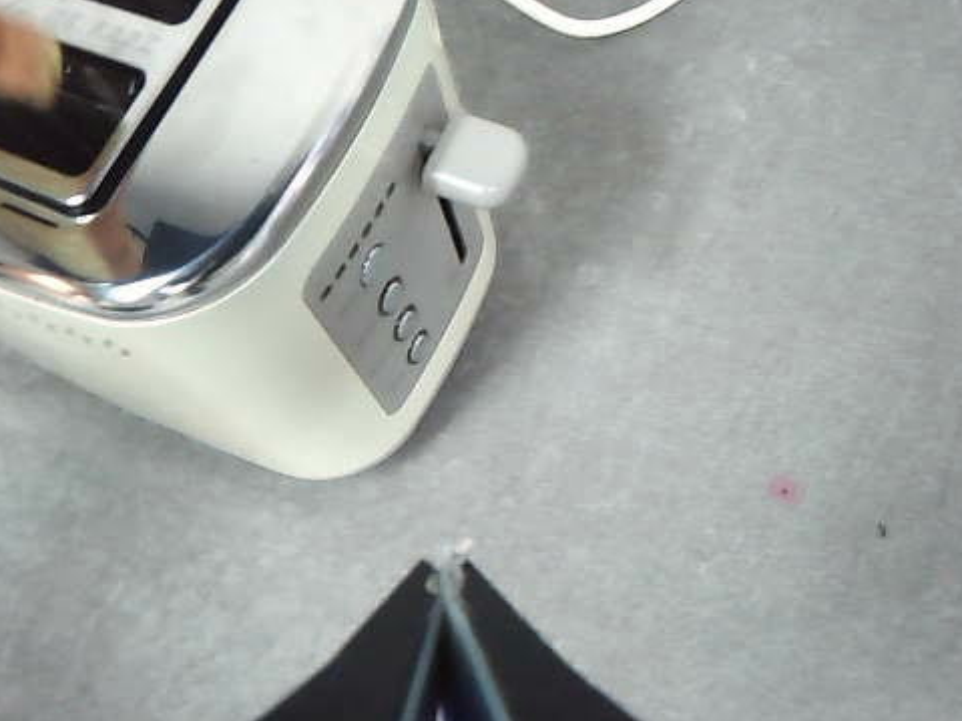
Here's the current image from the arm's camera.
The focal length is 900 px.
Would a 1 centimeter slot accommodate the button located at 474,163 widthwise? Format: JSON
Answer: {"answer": false}
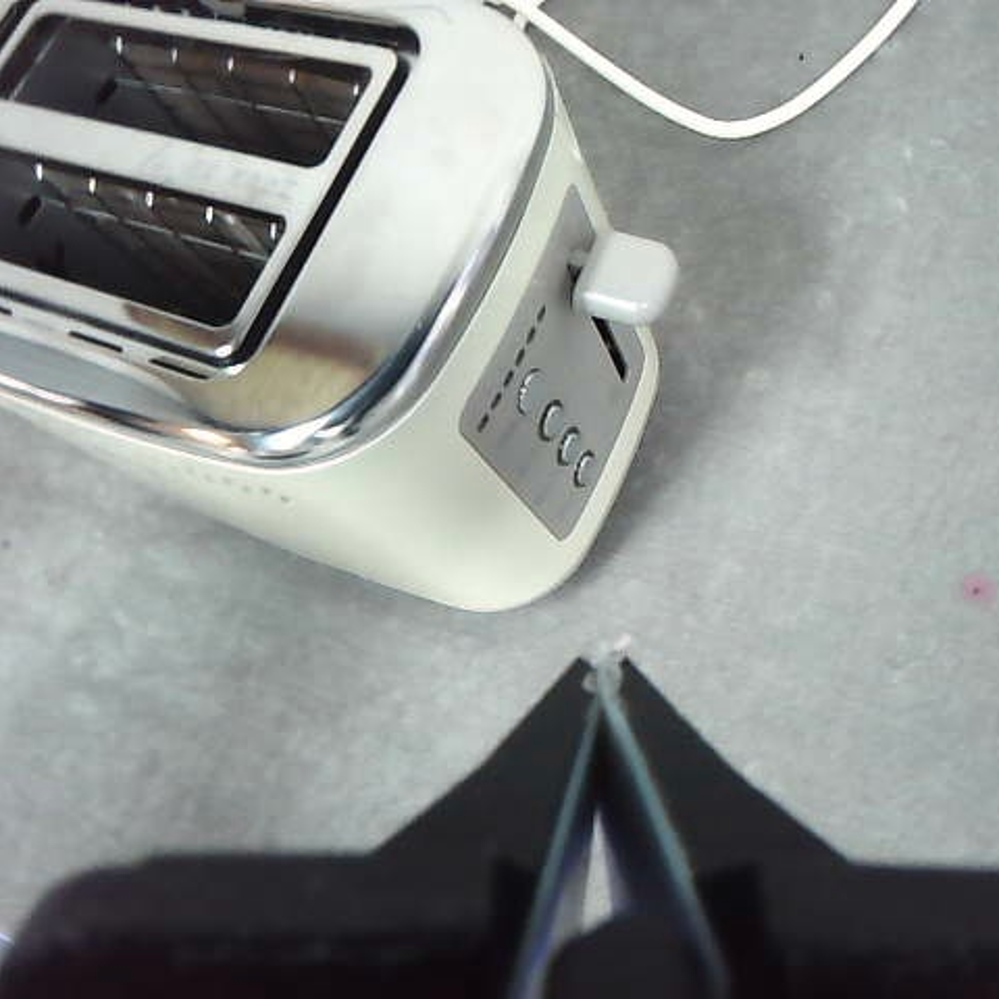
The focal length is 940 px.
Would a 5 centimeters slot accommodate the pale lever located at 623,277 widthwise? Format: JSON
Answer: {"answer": true}
